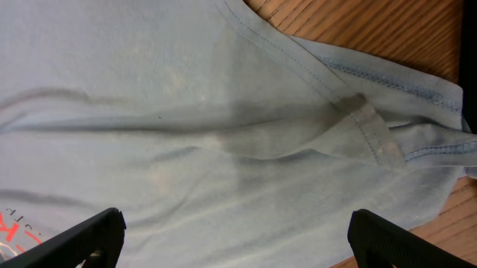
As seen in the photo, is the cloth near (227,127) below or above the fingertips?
Above.
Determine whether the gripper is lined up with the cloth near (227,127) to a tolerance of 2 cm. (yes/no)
Yes.
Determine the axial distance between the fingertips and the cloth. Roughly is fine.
~11 cm.
